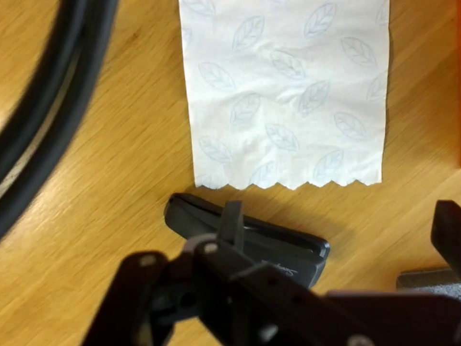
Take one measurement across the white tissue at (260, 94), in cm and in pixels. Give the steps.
Physical span: about 19.3 cm
Opposite edges: (187, 94), (385, 94)
Apparent span = 385 - 187 = 198 px
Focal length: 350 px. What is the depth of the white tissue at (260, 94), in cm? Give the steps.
Depth = focal length * physical span / apparent span = 350 * 19.3 / 198 = 34.1 cm
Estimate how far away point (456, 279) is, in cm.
37.5
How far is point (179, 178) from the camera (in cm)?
36.0
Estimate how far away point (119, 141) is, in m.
0.349
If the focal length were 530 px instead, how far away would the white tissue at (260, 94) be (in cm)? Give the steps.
Depth = focal length * physical span / apparent span = 530 * 19.3 / 198 = 51.7 cm
